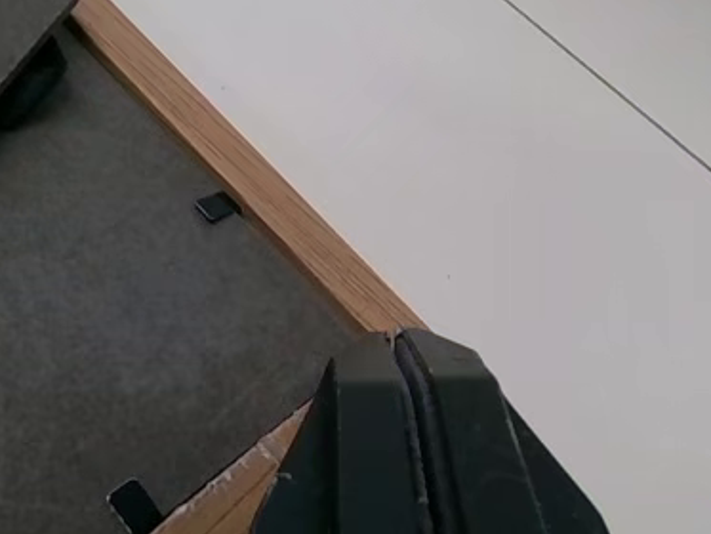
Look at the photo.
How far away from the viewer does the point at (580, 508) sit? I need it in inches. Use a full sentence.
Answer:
From the lens, the point at (580, 508) is about 2.7 in away.
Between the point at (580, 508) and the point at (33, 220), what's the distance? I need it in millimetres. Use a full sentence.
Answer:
The Euclidean distance from the point at (580, 508) to the point at (33, 220) measures 97 mm.
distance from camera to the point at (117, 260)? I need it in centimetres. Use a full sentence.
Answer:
From the viewpoint of this photo, the point at (117, 260) is 12.5 cm away.
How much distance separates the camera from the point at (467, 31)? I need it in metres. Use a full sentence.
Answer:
The point at (467, 31) is at a depth of 0.236 m.
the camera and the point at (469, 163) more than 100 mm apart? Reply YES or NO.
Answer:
YES.
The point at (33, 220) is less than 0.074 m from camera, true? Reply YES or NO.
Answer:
NO.
